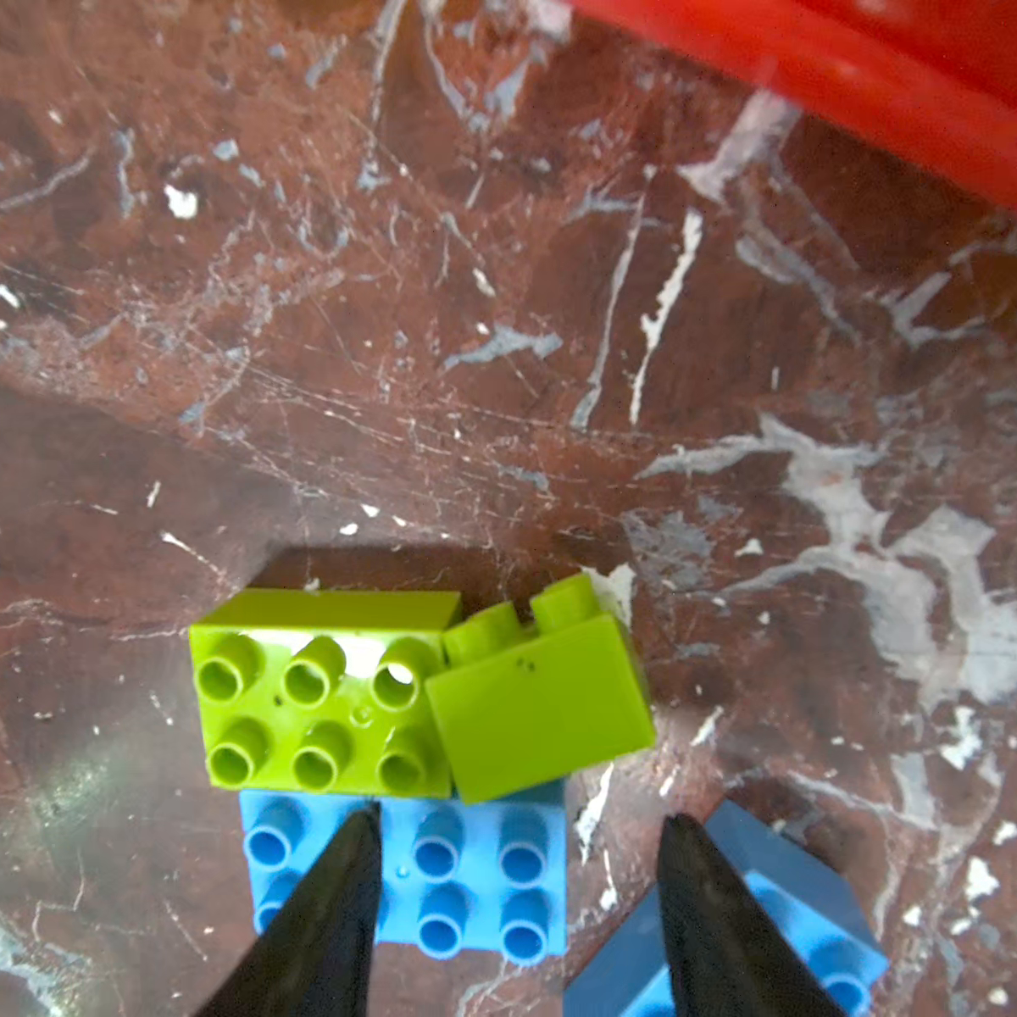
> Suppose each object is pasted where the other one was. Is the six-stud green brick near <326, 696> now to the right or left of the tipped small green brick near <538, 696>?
right
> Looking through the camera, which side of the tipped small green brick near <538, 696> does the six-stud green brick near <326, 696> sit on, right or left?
left
